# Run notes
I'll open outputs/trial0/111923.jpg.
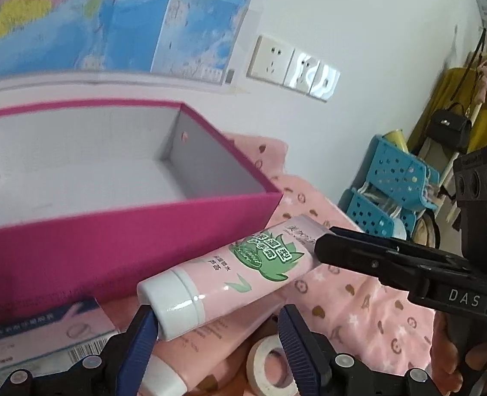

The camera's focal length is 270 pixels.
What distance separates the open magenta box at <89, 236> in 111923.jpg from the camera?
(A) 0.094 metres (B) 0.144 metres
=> B
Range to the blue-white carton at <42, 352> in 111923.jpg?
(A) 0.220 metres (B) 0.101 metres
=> B
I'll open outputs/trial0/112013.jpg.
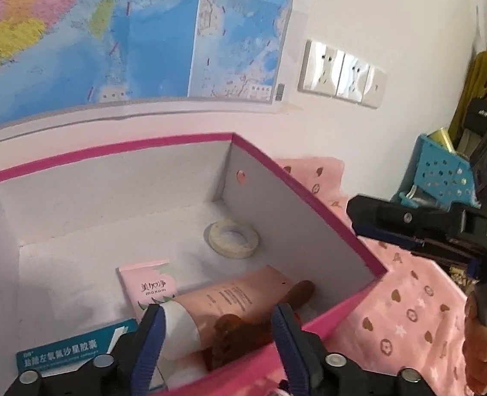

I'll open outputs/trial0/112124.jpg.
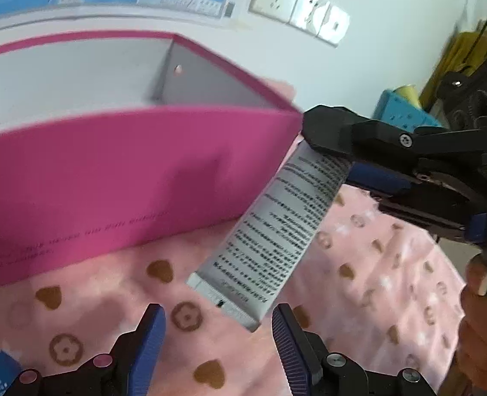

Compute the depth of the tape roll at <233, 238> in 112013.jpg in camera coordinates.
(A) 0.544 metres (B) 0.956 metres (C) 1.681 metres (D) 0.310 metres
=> D
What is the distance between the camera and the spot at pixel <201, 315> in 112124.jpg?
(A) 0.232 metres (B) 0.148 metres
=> B
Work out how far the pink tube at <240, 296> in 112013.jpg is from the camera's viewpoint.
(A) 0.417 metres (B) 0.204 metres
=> B
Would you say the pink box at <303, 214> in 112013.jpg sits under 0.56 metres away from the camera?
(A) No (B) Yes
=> B
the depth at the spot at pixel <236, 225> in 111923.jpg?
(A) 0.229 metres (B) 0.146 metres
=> A
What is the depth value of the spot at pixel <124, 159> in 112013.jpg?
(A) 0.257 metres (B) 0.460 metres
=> A
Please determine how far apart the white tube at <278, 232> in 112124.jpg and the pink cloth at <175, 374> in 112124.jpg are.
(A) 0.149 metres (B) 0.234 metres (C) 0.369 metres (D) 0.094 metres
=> D
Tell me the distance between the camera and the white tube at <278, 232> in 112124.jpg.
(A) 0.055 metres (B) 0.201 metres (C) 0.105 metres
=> C
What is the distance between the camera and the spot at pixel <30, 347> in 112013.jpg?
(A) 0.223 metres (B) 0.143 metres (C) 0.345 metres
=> B
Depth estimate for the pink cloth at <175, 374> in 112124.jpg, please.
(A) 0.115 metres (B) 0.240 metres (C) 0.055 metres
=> A
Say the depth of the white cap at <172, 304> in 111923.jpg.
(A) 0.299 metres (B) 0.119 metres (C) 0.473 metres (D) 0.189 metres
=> B
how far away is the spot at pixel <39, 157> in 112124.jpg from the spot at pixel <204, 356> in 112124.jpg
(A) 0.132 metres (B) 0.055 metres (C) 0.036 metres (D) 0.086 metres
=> A
